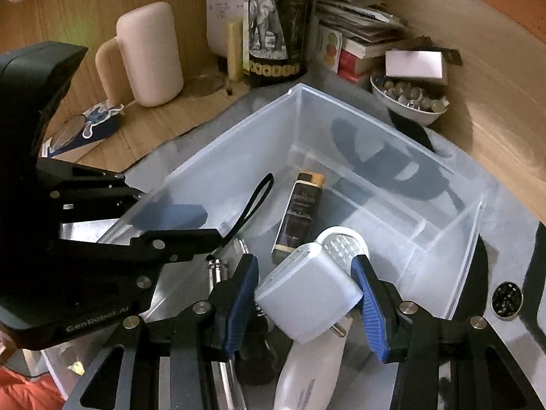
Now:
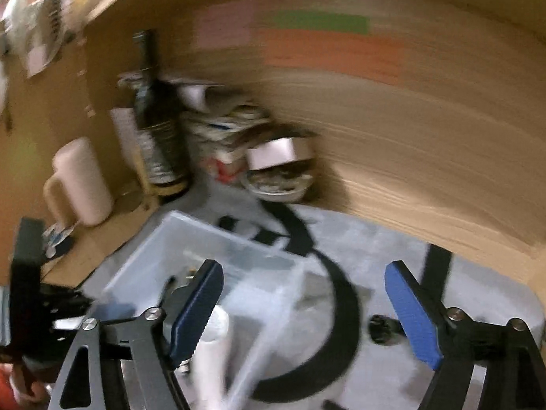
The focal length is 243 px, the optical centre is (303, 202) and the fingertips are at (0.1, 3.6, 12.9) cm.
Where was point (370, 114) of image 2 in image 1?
[519, 63]
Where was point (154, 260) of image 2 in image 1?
[249, 149]
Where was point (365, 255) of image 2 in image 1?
[492, 211]
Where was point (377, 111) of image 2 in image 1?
[526, 63]
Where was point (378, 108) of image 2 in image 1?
[528, 61]
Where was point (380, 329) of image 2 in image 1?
[507, 300]
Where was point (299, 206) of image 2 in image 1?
[432, 132]
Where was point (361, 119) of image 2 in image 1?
[508, 64]
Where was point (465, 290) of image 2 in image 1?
out of view
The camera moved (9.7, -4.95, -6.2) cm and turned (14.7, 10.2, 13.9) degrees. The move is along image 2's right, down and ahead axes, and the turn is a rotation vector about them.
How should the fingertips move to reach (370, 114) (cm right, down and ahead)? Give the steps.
Match in image 1: (519, 63)
Lens distortion: too large to triangulate
Estimated depth ≈ 32.0 cm
Right of the camera ≈ 9.6 cm
Down from the camera ≈ -12.4 cm
Offset = (right, down, depth) - fingertips = (9.6, -12.4, 32.0) - (0.1, 3.6, 12.9) = (9.5, -16.0, 19.1) cm
Would the fingertips close on that exact spot? no
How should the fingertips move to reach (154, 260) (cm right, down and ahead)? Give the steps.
Match in image 1: (249, 149)
Lens distortion: too large to triangulate
Estimated depth ≈ 22.8 cm
Right of the camera ≈ -16.5 cm
Down from the camera ≈ 6.4 cm
Offset = (right, down, depth) - fingertips = (-16.5, 6.4, 22.8) - (0.1, 3.6, 12.9) = (-16.6, 2.8, 9.9) cm
Would the fingertips close on that exact spot? no
